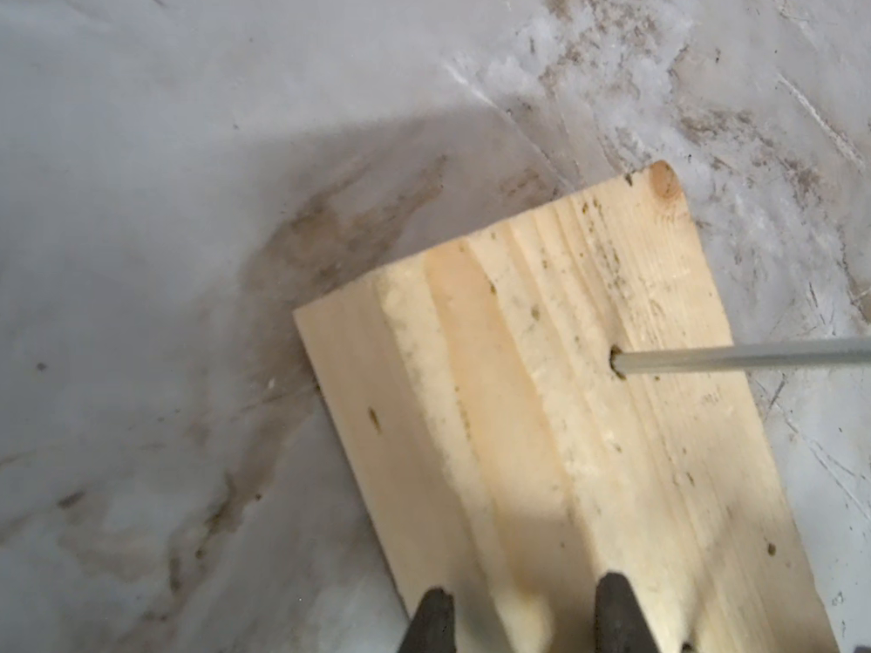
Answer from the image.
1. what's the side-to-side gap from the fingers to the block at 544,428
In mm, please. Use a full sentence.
The TCP must translate sideways to align with the block at 544,428, by 7 millimetres right.
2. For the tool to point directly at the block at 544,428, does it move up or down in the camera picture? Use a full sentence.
Aiming the end effector at the block at 544,428 requires, in the camera image, a move up.
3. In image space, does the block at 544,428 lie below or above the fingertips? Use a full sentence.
The block at 544,428 appears above the fingertips in the picture.
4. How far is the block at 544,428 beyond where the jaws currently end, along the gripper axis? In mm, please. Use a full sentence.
The axial distance from the jaws to the block at 544,428 is 15 millimetres.
